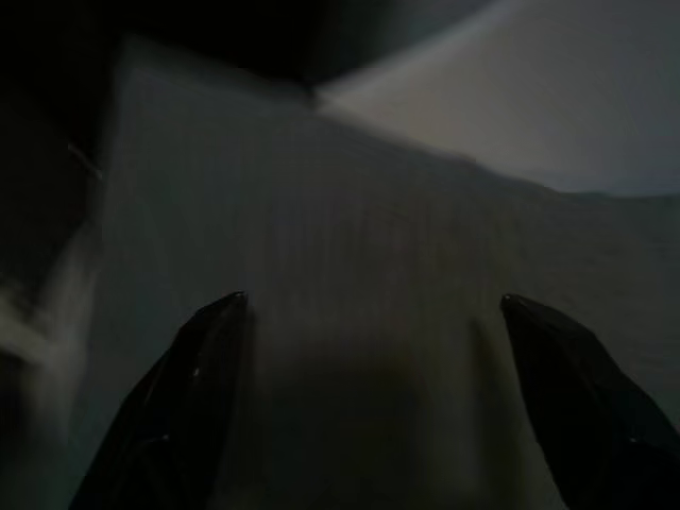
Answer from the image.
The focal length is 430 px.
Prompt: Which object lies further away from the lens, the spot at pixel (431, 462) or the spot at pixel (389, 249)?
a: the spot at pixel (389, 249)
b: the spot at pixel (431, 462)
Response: a: the spot at pixel (389, 249)

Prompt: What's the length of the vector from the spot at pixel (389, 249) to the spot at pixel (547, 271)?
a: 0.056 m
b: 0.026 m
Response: a: 0.056 m

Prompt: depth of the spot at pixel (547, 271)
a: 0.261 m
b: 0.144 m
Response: b: 0.144 m

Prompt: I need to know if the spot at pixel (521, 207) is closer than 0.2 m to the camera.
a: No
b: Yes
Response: b: Yes

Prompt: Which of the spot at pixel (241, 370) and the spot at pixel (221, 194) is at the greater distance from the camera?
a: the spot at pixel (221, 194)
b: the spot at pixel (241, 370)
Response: a: the spot at pixel (221, 194)

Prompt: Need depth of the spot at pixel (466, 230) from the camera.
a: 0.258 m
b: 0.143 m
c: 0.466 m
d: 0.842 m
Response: b: 0.143 m

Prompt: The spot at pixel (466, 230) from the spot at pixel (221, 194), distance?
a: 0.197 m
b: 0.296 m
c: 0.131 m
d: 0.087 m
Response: d: 0.087 m

